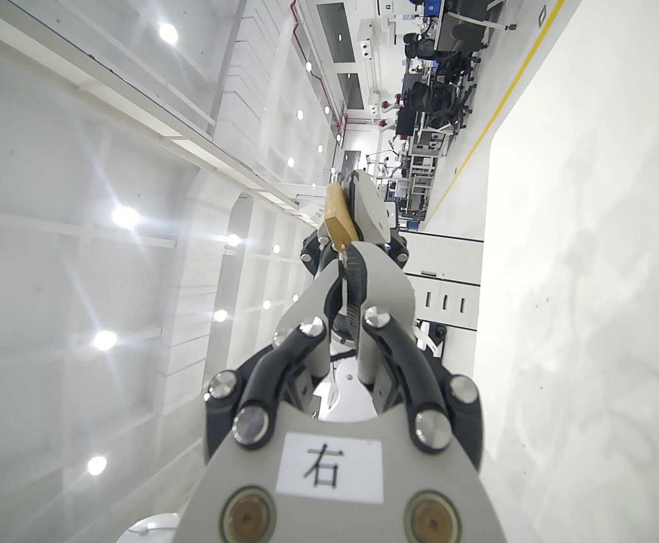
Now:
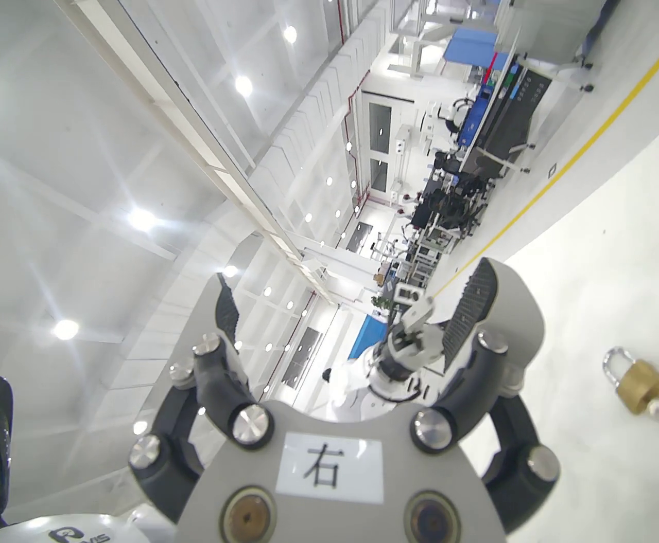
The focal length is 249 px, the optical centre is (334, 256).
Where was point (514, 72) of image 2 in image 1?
out of view
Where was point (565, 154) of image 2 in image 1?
out of view
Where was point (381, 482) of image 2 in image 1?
on the gripper
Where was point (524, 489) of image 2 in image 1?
on the gripper
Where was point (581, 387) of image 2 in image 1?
out of view
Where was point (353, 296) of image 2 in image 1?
hidden
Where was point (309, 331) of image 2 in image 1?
hidden
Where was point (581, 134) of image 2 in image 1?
out of view
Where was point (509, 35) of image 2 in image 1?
out of view
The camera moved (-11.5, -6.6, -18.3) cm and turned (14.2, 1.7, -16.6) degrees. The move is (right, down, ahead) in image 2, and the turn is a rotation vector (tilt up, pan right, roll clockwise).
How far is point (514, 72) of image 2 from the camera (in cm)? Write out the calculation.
Same point in image 1: out of view, so can't triangulate
Depth ≈ 237.8 cm
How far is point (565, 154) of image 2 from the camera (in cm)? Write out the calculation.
Same point in image 1: out of view, so can't triangulate
Depth ≈ 197.9 cm
